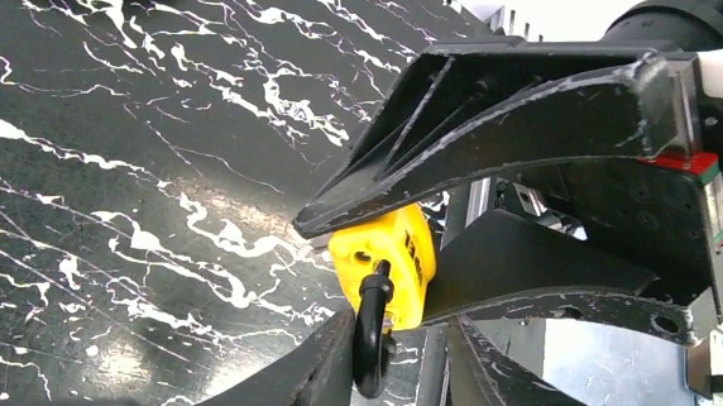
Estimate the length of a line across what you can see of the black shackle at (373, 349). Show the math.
Physical span ≈ 4.0 cm
Opposite edges: (373, 273), (373, 397)
Span in pixels = 397 − 273 = 124 px
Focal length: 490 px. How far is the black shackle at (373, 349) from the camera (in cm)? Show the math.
Distance from the camera = focal length × physical span ÷ span in pixels = 490 × 4.0 ÷ 124 = 15.8 cm
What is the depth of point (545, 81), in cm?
13.5
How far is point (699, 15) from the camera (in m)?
0.152
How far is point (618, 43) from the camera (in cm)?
11.6
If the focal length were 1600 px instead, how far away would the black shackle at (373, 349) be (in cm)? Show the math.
Distance from the camera = focal length × physical span ÷ span in pixels = 1600 × 4.0 ÷ 124 = 51.6 cm
